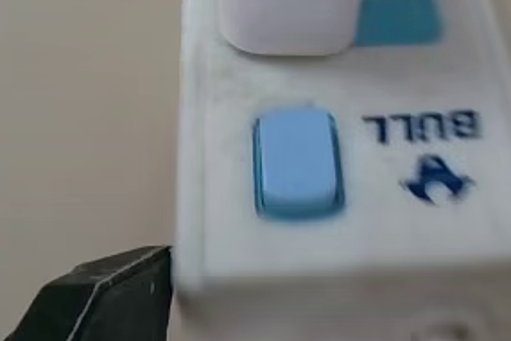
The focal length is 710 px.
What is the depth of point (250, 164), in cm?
10.7
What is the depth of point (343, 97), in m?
0.115
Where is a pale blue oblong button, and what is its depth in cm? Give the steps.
Location: (294, 162)
Endpoints: (253, 164), (339, 164)
Size in pixels = 339 − 253 = 86 px
Actual size ≈ 1.3 cm
Depth = focal length × actual size / size in pixels = 710 × 1.3 / 86 = 10.7 cm
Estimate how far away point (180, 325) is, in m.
0.127
